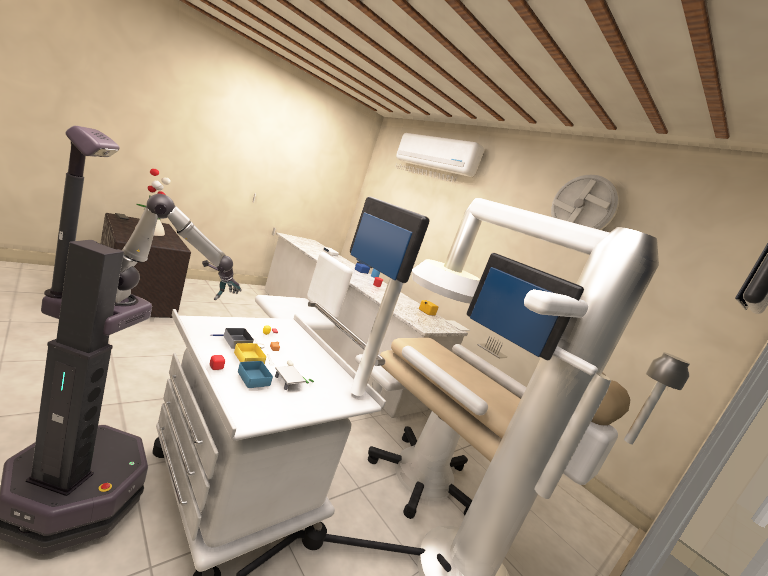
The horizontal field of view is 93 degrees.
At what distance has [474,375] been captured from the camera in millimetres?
2565

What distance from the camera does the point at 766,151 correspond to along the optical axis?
8.707ft

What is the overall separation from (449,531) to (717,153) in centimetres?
345.1

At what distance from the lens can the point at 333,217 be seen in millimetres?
5985

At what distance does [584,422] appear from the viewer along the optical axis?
1.503 meters

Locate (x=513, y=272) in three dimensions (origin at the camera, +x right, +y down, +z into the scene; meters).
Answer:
(0.624, -0.075, 1.751)

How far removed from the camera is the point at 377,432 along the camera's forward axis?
306.7 centimetres

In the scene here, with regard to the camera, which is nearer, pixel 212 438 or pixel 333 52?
pixel 212 438

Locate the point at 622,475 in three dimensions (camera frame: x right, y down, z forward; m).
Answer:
(2.063, 1.622, 3.142)

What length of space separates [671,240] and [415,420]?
2.704 m

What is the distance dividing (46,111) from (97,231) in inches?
48.33

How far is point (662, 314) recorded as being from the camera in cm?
303.6

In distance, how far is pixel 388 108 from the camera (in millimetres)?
5208

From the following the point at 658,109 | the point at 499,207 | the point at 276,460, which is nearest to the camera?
the point at 276,460

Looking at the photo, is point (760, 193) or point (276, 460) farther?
point (760, 193)

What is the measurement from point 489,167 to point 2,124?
4908mm

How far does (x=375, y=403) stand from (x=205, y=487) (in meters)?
0.792

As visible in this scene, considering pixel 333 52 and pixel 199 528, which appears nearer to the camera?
pixel 199 528

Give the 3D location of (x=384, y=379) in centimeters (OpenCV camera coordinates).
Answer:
(0.4, 73.8, 293.2)

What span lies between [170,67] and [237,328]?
3642 millimetres

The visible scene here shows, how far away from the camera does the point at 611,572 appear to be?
242.0 centimetres

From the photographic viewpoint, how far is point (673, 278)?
3004 millimetres

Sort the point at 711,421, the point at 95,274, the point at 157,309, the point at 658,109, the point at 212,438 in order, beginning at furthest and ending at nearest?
the point at 157,309 > the point at 711,421 > the point at 658,109 > the point at 212,438 > the point at 95,274
